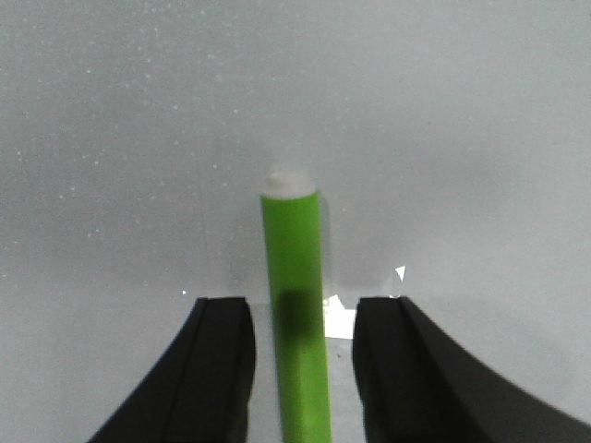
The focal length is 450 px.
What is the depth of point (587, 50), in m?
0.126
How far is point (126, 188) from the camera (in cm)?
13.1
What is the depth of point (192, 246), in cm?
13.6
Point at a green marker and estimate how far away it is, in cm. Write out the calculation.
Location: (298, 305)
Opposite edges: (270, 309), (322, 305)
Apparent size = √((322 - 270)² + (309 - 305)²) = 52 px
Actual size ≈ 1.5 cm
Distance = focal length · actual size / apparent size = 450 · 1.5 / 52 = 13.0 cm
